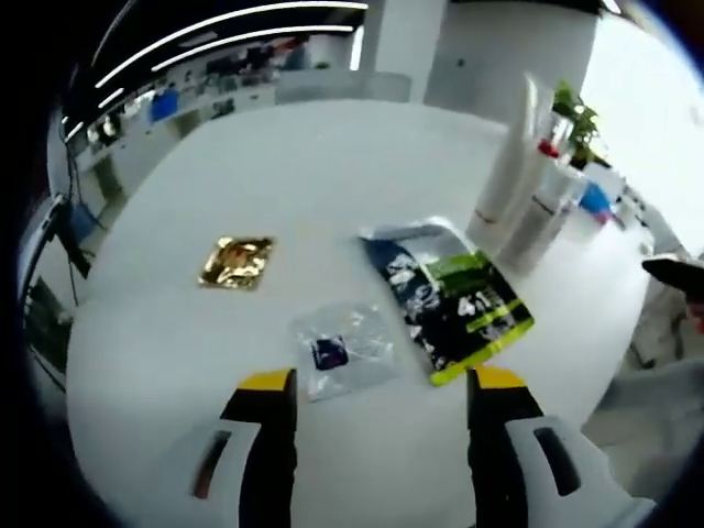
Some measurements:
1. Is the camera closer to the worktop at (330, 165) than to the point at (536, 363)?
No
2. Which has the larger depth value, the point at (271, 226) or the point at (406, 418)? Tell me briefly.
It's the point at (271, 226).
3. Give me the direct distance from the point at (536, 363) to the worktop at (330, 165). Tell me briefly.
Looks like 14.4 inches.
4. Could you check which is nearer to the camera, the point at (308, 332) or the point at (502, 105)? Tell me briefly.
It looks like the point at (308, 332) is nearer.
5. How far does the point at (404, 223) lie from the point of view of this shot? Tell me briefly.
Somewhere near 9.8 inches.
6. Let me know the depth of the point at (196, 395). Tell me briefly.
Estimated at 4.4 inches.
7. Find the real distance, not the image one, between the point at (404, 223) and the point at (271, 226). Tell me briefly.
Around 5.7 inches, point to point.
